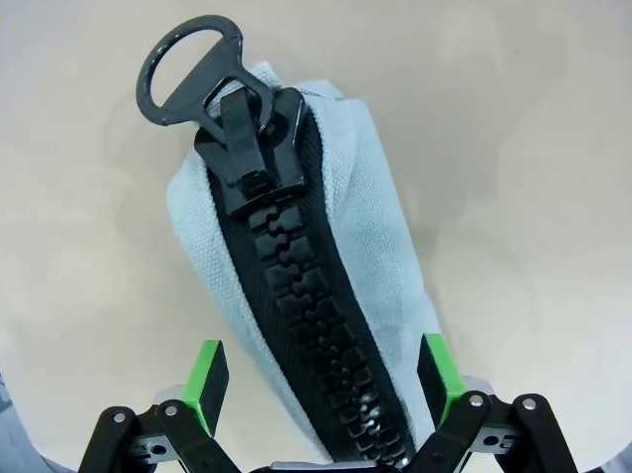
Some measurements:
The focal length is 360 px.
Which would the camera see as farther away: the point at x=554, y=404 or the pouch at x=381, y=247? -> The point at x=554, y=404 is further.
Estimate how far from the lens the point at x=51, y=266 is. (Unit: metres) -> Close to 0.183m.
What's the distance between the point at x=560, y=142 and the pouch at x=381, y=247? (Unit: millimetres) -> Looks like 120mm.
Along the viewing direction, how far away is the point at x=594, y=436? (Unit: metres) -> Looks like 0.211m.
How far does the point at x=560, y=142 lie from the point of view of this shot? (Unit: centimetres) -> The camera is 16.0cm from the point at x=560, y=142.
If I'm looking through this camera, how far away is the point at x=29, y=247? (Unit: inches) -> That's 7.1in.
